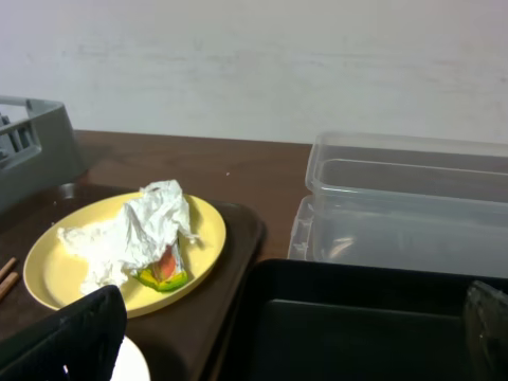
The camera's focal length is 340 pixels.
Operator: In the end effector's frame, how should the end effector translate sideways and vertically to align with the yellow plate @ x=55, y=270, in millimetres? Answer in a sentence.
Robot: The sideways and vertical offset from the gripper's axis to the yellow plate @ x=55, y=270 is 221 millimetres to the left and 134 millimetres down.
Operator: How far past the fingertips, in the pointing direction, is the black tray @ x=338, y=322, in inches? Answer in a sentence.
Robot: The axial distance from the jaws to the black tray @ x=338, y=322 is 5.7 inches.
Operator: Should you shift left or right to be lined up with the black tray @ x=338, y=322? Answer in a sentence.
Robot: Relative to the end effector, the black tray @ x=338, y=322 falls on the right.
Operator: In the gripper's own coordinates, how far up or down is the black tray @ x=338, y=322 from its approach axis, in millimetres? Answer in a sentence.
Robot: The up/down offset of the black tray @ x=338, y=322 from the tool axis, in gripper coordinates, is 152 millimetres down.
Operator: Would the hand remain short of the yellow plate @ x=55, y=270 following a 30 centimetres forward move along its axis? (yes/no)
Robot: No
